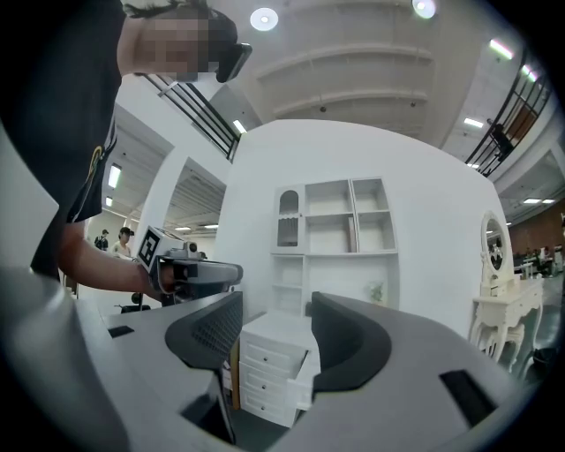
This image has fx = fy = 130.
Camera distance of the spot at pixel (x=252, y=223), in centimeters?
Approx. 159.4cm.
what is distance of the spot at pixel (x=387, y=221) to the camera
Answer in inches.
Approx. 35.7in.
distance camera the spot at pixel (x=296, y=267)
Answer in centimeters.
Approx. 124.9cm.
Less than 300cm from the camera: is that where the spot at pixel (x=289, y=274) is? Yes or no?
Yes.
